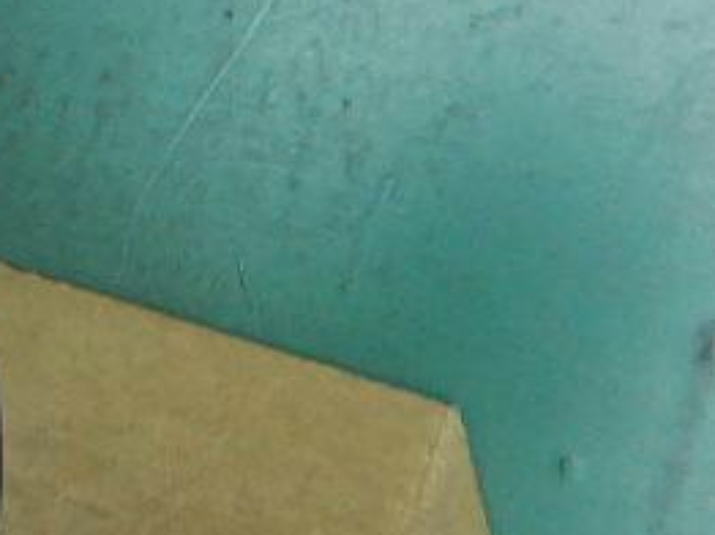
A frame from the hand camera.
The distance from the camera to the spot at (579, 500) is 0.28 m.
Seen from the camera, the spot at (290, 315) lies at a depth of 0.28 m.
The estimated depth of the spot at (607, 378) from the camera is 0.28 m.
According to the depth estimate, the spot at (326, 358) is 0.28 m from the camera.
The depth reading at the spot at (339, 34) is 0.28 m.
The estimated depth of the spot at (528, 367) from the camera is 0.28 m.
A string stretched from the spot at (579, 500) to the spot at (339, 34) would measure 0.11 m.
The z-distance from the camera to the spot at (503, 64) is 0.27 m.
